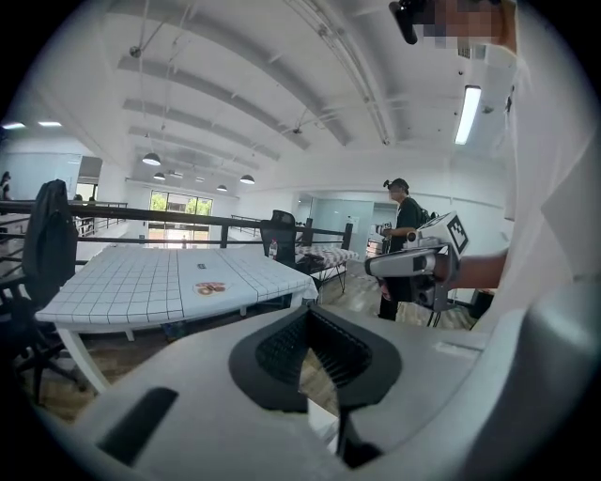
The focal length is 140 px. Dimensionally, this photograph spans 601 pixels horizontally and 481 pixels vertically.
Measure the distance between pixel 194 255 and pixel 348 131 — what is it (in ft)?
13.672

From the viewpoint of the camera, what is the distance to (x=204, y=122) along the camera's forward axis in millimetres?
2926

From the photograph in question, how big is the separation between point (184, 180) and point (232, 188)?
2158 millimetres

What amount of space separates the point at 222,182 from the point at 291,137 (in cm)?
403.3

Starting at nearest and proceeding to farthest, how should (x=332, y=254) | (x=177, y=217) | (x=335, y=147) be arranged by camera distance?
1. (x=177, y=217)
2. (x=332, y=254)
3. (x=335, y=147)

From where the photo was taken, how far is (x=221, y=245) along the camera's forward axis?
1.270 metres

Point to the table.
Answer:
[161, 282]

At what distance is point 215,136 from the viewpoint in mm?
3506

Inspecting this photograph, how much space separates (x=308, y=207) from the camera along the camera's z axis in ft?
17.148

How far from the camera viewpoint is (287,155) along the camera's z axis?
4880 millimetres

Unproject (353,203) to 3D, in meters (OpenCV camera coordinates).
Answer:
(1.716, -1.251, 4.801)

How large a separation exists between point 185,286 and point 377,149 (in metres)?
4.381

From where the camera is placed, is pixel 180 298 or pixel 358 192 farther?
pixel 358 192

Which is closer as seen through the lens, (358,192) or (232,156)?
(358,192)

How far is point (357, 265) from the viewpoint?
14.378 ft

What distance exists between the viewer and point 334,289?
2.471 m

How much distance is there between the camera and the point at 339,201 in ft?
16.455

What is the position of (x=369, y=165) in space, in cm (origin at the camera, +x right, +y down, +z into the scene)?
(166.6, -188.6, 325.6)
